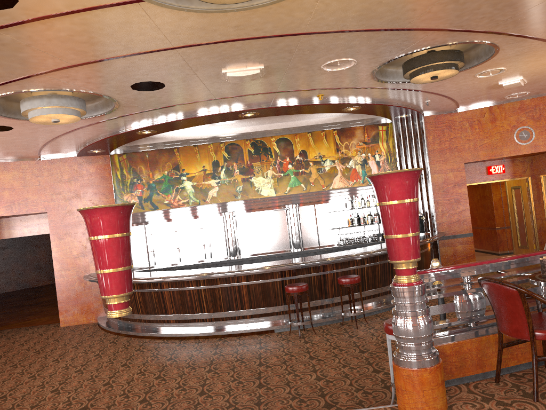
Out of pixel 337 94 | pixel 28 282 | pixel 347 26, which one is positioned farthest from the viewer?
pixel 28 282

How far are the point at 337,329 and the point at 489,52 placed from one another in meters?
4.44

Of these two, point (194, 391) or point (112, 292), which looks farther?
point (194, 391)

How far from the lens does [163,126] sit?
804 cm

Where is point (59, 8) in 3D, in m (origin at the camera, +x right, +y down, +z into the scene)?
(-1.64, -1.57, 3.65)

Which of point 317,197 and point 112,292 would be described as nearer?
point 112,292

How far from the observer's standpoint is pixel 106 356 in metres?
7.16

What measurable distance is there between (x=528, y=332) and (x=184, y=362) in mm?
4481

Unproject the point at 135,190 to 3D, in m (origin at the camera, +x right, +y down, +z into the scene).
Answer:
(-3.01, -0.47, 10.37)

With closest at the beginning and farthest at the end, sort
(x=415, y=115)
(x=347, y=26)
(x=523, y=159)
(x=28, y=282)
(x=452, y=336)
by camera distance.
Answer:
1. (x=452, y=336)
2. (x=347, y=26)
3. (x=415, y=115)
4. (x=523, y=159)
5. (x=28, y=282)

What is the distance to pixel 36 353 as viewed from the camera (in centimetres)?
791

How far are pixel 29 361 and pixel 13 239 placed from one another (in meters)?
14.4

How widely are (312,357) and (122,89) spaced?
4.10 m

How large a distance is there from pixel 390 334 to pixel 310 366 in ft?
5.68

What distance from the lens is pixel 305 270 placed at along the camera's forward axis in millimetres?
7530

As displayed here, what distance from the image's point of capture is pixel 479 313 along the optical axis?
12.0ft

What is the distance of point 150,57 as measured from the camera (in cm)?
492

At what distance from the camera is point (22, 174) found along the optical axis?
986cm

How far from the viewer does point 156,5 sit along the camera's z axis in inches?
148

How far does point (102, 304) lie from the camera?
398 inches

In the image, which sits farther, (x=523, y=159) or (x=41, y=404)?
(x=523, y=159)

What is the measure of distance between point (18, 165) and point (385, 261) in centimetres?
765

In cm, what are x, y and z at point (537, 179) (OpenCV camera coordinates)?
(596, -72, 1066)
